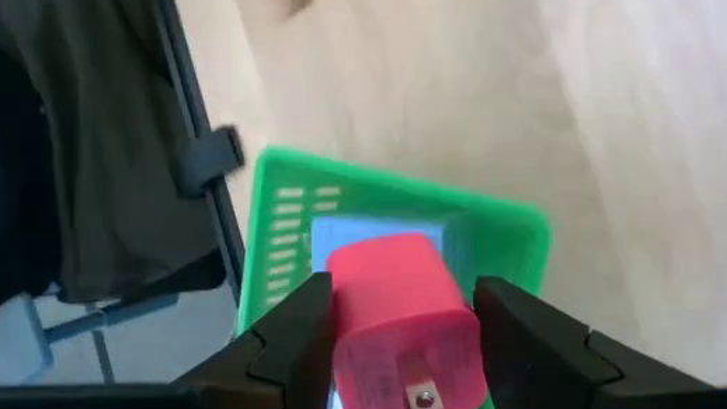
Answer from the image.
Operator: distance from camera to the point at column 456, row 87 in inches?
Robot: About 7.9 inches.
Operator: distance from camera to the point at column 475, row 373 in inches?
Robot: About 3.8 inches.
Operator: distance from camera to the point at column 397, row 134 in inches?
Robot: About 8.6 inches.
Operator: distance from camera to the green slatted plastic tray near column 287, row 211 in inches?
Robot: About 7.3 inches.
